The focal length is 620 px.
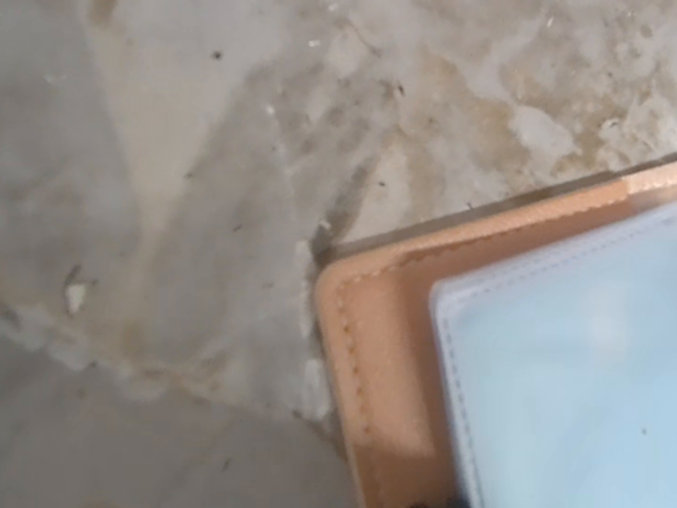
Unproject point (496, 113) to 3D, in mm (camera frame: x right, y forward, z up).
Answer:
(27, 101, 22)

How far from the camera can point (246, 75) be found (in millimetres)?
91

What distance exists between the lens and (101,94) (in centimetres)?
8.7

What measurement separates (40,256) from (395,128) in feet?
0.167

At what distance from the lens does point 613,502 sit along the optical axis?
10.5cm

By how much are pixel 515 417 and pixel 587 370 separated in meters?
0.015

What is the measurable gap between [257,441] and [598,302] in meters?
0.058

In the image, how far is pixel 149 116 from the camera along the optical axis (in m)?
0.089

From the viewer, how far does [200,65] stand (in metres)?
0.089

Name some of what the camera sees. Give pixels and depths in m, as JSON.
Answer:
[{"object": "open salmon-pink leather-like card holder", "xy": [376, 375], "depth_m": 0.098}]

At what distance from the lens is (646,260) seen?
0.104 m

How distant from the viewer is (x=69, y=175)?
87 mm

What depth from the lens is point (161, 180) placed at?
90 mm

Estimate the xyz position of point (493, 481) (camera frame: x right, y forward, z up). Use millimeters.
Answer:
(25, 99, -33)
